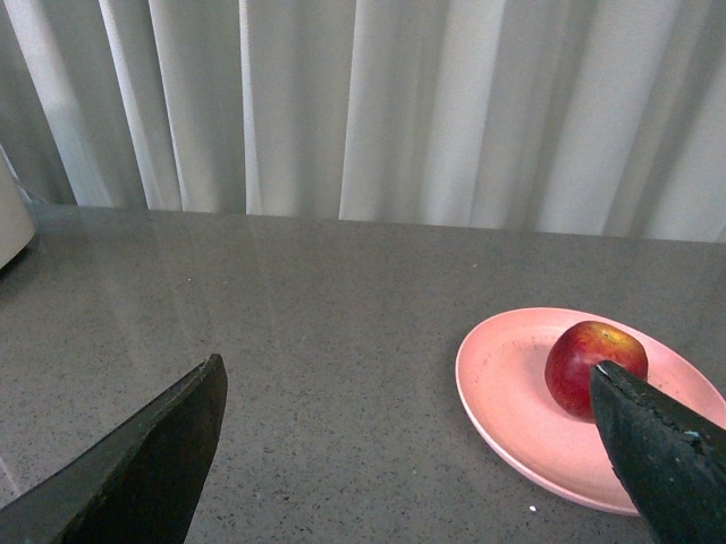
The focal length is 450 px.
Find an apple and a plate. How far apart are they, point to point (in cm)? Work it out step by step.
Apple: pixel (591, 342), depth ≈ 36.7 cm
Plate: pixel (556, 448), depth ≈ 36.4 cm
Offset across the image ≈ 9.0 cm
Depth offset = 36.7 - 36.4 = 0.3 cm
Distance = √(offset across the image² + depth offset²) = √(9.0² + 0.3²) = 9.0 cm
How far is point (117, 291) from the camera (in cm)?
56.1
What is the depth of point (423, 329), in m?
0.497
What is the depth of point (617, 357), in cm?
35.5
